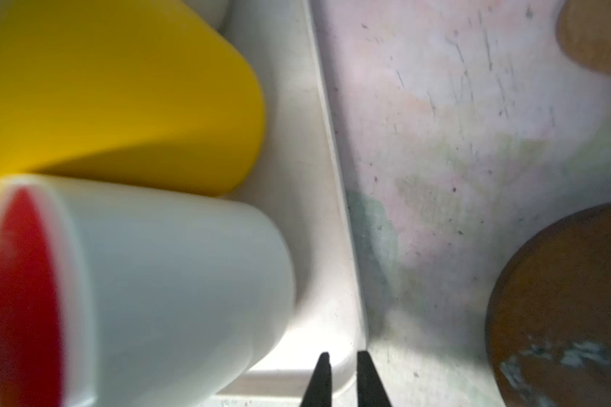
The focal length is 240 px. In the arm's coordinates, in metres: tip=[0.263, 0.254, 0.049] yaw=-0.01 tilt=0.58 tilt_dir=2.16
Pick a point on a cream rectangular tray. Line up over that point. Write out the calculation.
Cream rectangular tray: pixel (293, 184)
Going straight down, the gripper lands at: (361, 328)
Error right in the picture ~ -0.042 m
Error up in the picture ~ 0.072 m
Picture right, in the arm's axes = (cos(yaw), sin(yaw)) = (cos(-0.01), sin(-0.01)) = (1.000, -0.010)
Picture up, in the arm's axes = (-sin(yaw), cos(yaw)) = (0.010, 1.000)
Move = error right * picture right + error up * picture up = -0.042 * (1.000, -0.010) + 0.072 * (0.010, 1.000) = (-0.041, 0.072) m
Goal = tip + move = (0.263, 0.254) + (-0.041, 0.072) = (0.222, 0.326) m
Length of the move = sqrt((-0.041)**2 + 0.072**2) = 0.083 m
Lined up before moving (within 0.02 m)? 0.083 >= 0.02, so no
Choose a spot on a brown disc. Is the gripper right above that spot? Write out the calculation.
Brown disc: pixel (583, 318)
Going straight down, the gripper lands at: (361, 328)
Error right in the picture ~ 0.088 m
Error up in the picture ~ 0.018 m
Picture right, in the arm's axes = (cos(yaw), sin(yaw)) = (cos(-0.01), sin(-0.01)) = (1.000, -0.010)
Picture up, in the arm's axes = (-sin(yaw), cos(yaw)) = (0.010, 1.000)
Move = error right * picture right + error up * picture up = 0.088 * (1.000, -0.010) + 0.018 * (0.010, 1.000) = (0.088, 0.017) m
Goal = tip + move = (0.263, 0.254) + (0.088, 0.017) = (0.351, 0.271) m
Length of the move = sqrt(0.088**2 + 0.017**2) = 0.090 m
Lined up (within 0.02 m)? 0.090 >= 0.02, so no
